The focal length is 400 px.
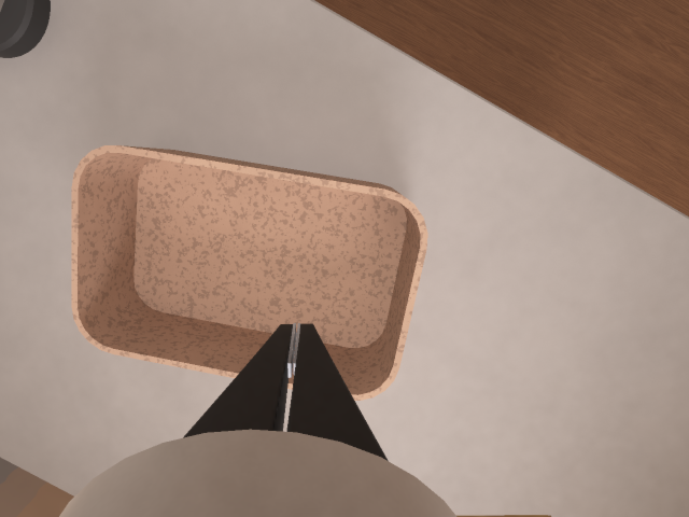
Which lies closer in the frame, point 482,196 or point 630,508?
point 482,196

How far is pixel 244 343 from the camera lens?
0.334 m

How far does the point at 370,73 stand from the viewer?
0.311 meters

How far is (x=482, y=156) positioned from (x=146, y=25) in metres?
0.288

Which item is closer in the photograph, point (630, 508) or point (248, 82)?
point (248, 82)

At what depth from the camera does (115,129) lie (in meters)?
0.326

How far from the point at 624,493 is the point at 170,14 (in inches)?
22.89

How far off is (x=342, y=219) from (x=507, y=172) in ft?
0.447

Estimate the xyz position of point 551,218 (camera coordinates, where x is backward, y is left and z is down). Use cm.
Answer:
(-33.2, -16.6, -3.3)

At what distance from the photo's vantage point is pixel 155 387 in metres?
0.383

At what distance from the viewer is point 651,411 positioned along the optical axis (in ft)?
1.211

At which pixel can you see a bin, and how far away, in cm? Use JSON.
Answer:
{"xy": [240, 262], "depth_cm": 34.6}

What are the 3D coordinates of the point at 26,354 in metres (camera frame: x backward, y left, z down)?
(-0.380, 0.323, 0.098)

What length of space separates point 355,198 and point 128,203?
0.631 ft

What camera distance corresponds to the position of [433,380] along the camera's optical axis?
1.213 feet

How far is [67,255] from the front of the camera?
0.354 m

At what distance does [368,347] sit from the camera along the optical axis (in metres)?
0.356
